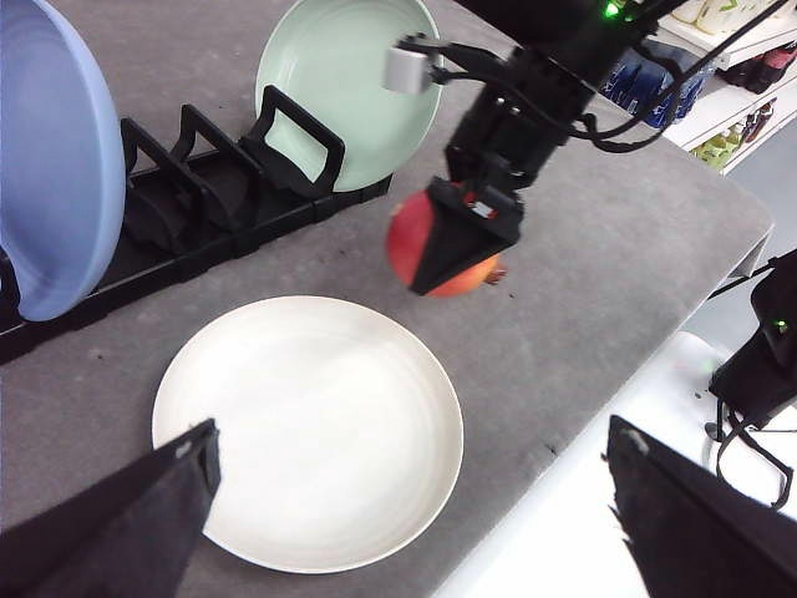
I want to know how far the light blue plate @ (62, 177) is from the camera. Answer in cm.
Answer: 35.8
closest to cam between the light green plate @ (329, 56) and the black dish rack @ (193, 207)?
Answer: black dish rack
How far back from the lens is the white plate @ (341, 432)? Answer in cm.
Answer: 39.6
